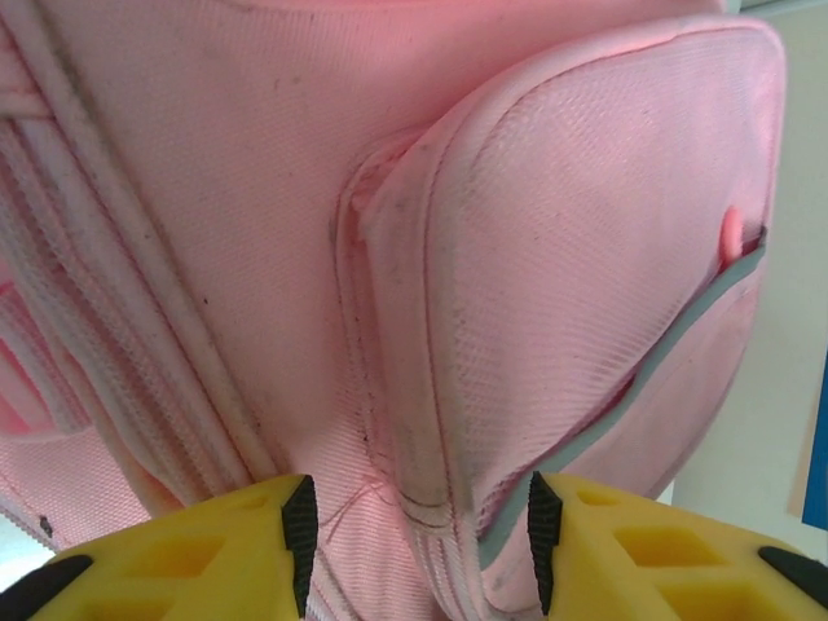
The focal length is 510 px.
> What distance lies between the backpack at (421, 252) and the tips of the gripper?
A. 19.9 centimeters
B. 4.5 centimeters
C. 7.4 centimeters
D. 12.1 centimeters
B
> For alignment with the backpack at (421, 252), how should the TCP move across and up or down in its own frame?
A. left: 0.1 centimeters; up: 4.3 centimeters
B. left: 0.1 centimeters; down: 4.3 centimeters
A
